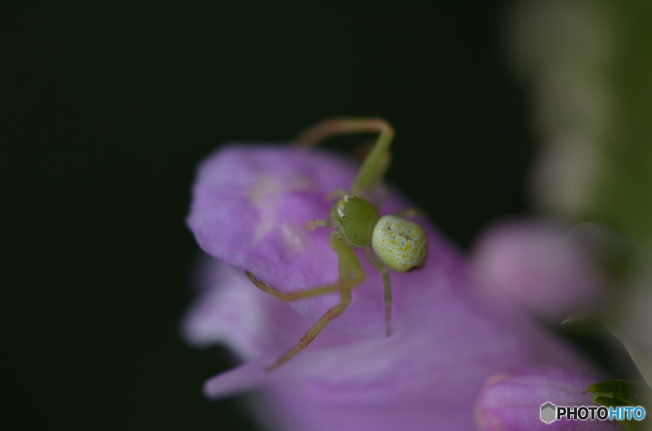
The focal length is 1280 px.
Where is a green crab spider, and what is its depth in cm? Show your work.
Pixel: (357, 229)
Edge pixels: (291, 358), (377, 119)
Apparent size = sqrt((377 - 291)^2 + (358 - 119)^2) = 254 px
Actual size: about 1.1 cm
Distance = focal length * actual size / apparent size = 1280 * 1.1 / 254 = 5.5 cm
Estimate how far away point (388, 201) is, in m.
0.056
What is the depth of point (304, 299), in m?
0.046
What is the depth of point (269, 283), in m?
0.046
